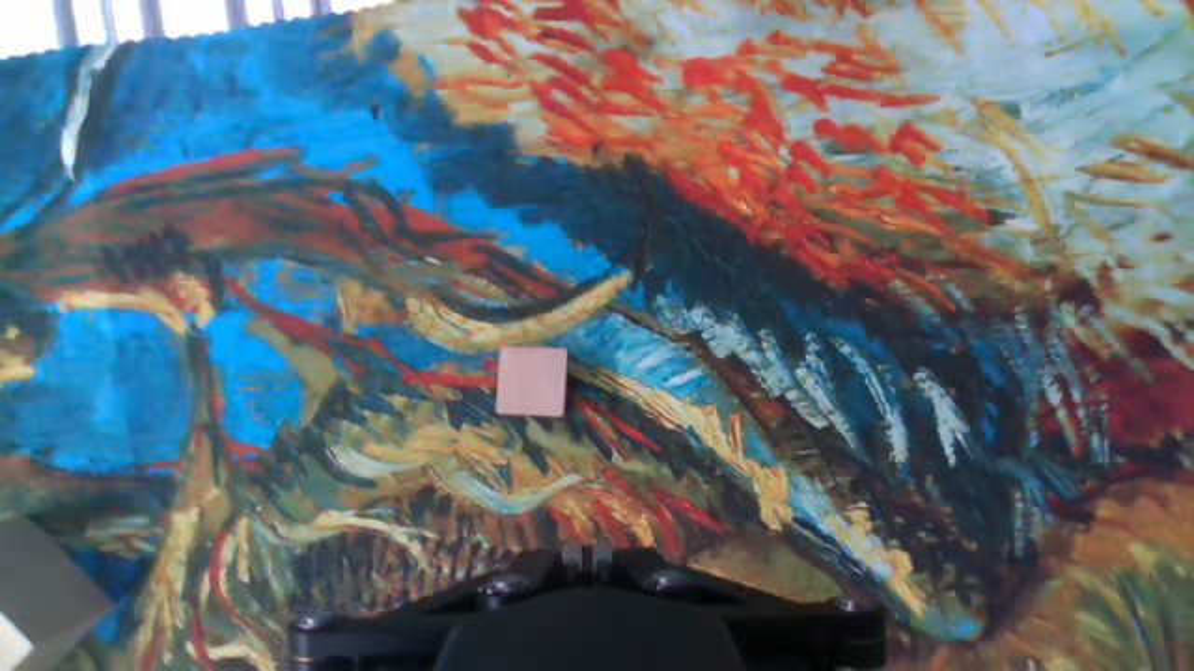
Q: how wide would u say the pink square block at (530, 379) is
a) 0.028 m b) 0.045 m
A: a
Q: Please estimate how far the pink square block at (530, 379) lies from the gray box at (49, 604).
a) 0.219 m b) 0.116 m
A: a
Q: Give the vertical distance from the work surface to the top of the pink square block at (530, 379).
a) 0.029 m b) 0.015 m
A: a
